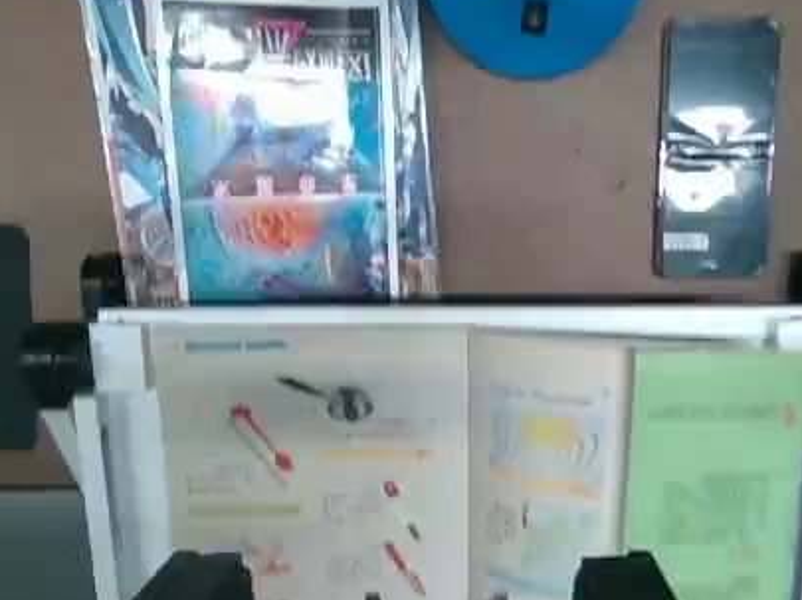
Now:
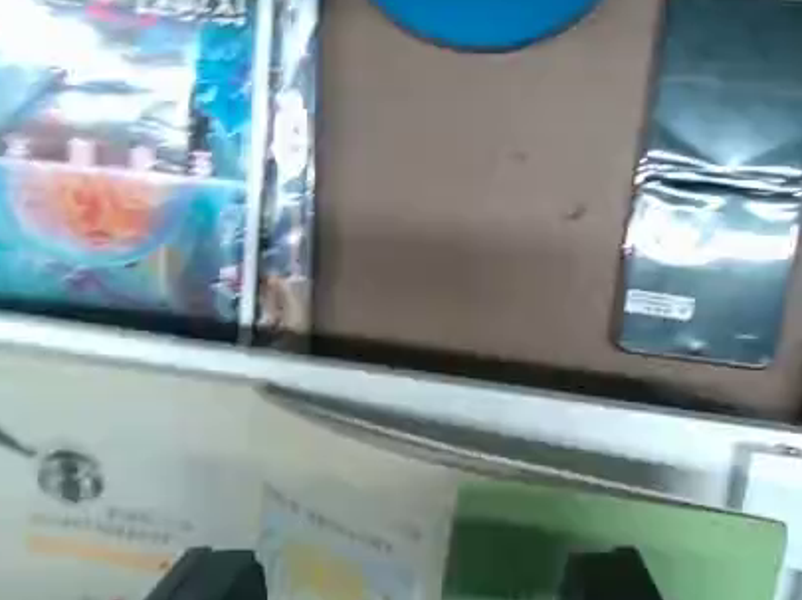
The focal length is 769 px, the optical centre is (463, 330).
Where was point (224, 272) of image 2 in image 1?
[374, 260]
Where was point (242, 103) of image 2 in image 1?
[375, 136]
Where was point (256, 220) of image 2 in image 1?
[394, 219]
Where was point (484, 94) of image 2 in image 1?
[546, 109]
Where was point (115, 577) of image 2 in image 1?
[386, 465]
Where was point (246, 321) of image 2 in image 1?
[395, 293]
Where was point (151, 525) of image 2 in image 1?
[408, 427]
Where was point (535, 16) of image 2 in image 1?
[579, 52]
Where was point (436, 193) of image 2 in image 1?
[520, 183]
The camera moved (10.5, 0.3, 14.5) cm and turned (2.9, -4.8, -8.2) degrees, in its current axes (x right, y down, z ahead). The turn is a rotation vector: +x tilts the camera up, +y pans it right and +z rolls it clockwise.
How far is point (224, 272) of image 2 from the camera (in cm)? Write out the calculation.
In image 1: (374, 260)
Lens distortion: small
Without the rotation = (374, 260) rotated by (-2.9, 4.8, 8.2) degrees = (447, 292)
Shift in x = 447 − 224 = 223 px
Pixels from centre = 447 − 463 = -16 px
Depth = (focal length × move right − pixels from centre × move ahead) ÷ shift = (769 × 10.5 − (-16) × 14.5) ÷ 223 = (8074.5 − (-232)) ÷ 223 = 8306.5 ÷ 223 = 37.2 cm
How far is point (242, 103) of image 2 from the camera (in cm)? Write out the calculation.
In image 1: (375, 136)
Lens distortion: small
Without the rotation = (375, 136) rotated by (-2.9, 4.8, 8.2) degrees = (466, 172)
Shift in x = 466 − 242 = 224 px
Pixels from centre = 466 − 463 = 3 px
Depth = (focal length × move right − pixels from centre × move ahead) ÷ shift = (769 × 10.5 − 3 × 14.5) ÷ 224 = (8074.5 − 43.5) ÷ 224 = 8031 ÷ 224 = 35.9 cm
